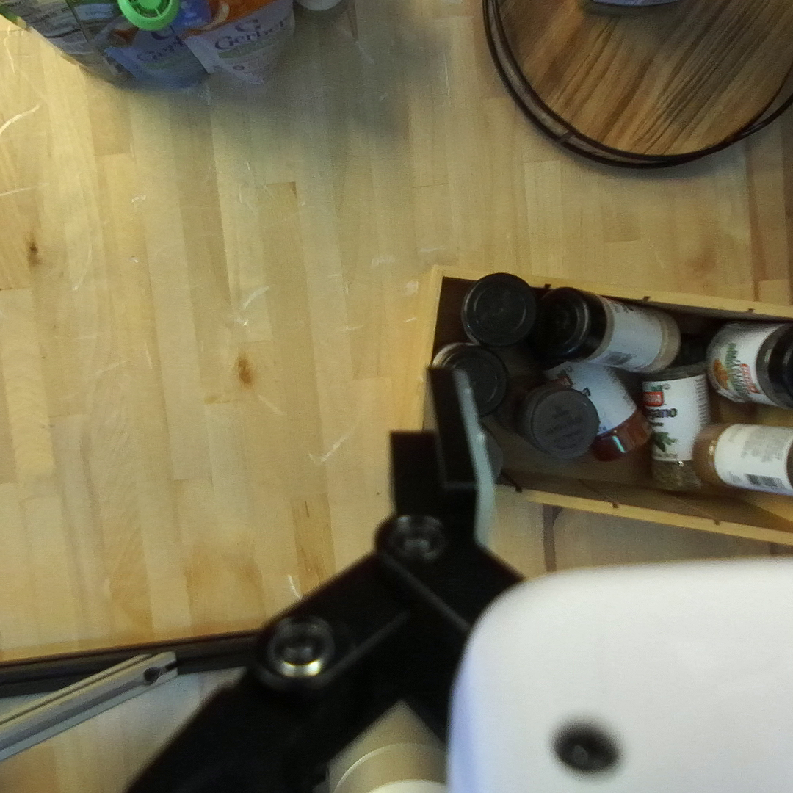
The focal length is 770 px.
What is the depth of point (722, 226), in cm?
58.3
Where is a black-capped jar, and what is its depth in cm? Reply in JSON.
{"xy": [788, 364], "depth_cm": 45.3}
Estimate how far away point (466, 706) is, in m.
0.08
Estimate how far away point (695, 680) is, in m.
0.08
